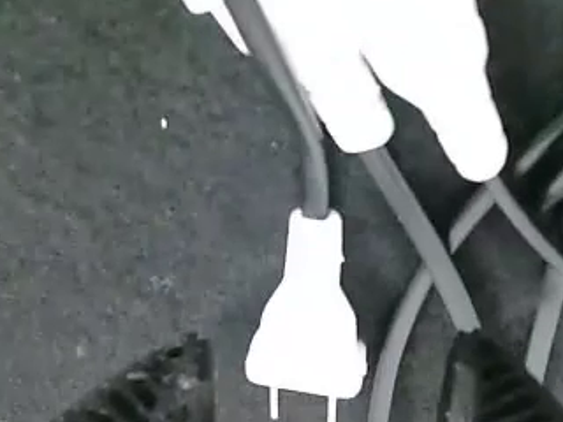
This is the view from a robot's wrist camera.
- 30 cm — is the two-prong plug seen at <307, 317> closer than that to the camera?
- Yes
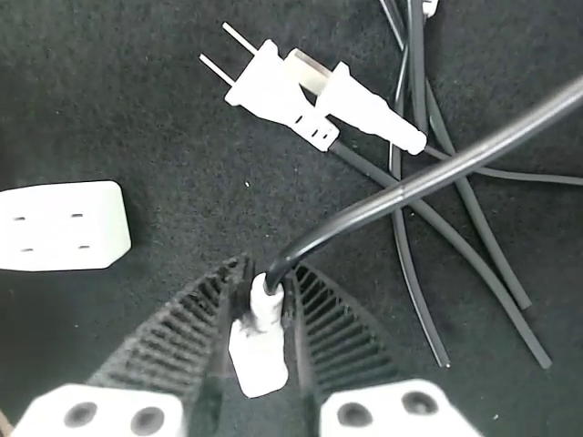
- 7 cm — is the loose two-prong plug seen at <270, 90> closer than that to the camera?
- No
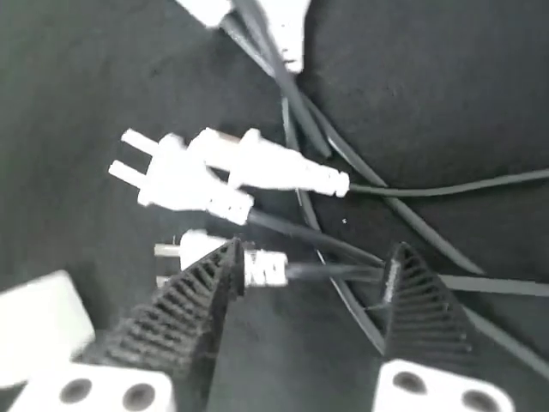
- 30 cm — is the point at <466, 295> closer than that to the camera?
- Yes
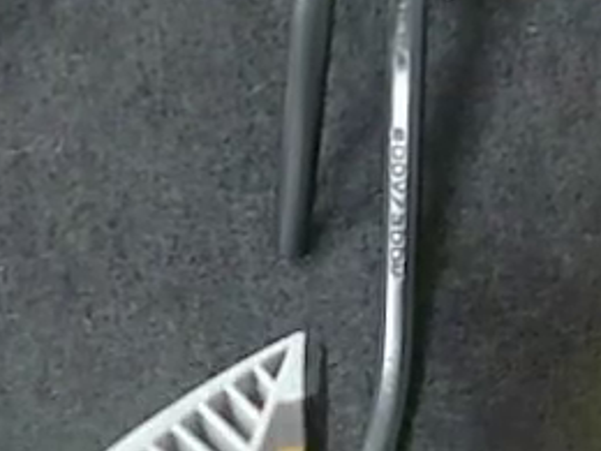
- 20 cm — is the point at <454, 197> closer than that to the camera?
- Yes
